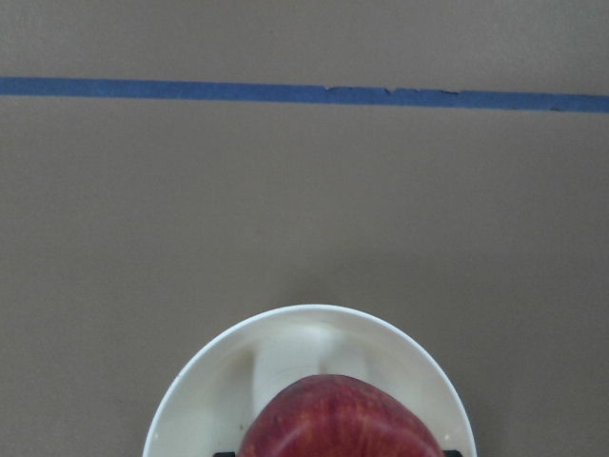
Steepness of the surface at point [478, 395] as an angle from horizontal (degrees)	0
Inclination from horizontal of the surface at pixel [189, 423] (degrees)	68
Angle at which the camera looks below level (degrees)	83
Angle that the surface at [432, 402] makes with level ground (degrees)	74
